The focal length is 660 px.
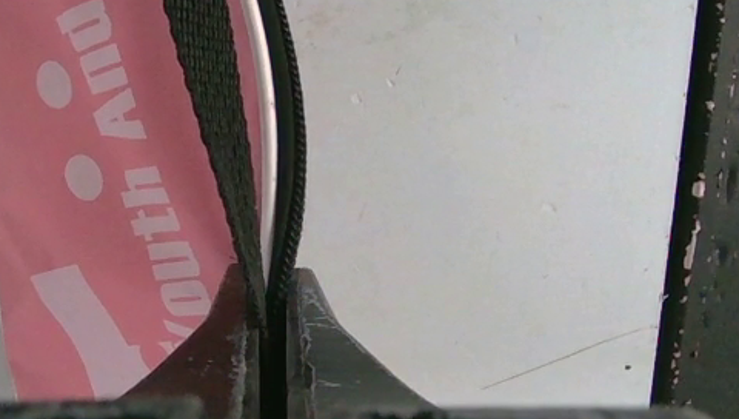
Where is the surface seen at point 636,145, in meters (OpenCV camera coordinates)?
(0.100, -0.024, 0.265)

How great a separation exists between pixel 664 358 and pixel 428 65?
157 mm

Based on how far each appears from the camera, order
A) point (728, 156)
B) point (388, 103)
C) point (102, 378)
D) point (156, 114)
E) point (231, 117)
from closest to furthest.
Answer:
point (231, 117) → point (156, 114) → point (102, 378) → point (388, 103) → point (728, 156)

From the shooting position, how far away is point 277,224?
0.385ft

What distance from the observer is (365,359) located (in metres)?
0.09

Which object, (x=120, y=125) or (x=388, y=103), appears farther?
(x=388, y=103)

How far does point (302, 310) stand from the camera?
112 mm

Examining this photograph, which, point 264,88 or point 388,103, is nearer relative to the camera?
point 264,88

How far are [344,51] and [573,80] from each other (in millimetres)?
87

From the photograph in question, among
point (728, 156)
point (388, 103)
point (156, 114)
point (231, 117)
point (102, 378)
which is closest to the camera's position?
point (231, 117)

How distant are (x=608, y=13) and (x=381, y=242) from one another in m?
0.12

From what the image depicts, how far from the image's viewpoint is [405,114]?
0.24 metres

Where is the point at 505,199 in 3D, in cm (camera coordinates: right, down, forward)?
(5.1, -0.4, 25.8)

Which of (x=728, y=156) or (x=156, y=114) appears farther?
(x=728, y=156)

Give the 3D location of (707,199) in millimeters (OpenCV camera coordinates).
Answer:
(130, -4, 274)

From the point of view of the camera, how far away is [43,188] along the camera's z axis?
0.18m

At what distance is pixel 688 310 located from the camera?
0.28m

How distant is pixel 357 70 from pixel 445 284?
8.9 centimetres

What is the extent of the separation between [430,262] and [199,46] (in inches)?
6.38

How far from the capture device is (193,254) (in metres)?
0.16

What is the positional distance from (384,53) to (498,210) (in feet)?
0.24

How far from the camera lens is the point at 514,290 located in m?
0.27

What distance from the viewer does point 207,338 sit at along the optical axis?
3.82 inches
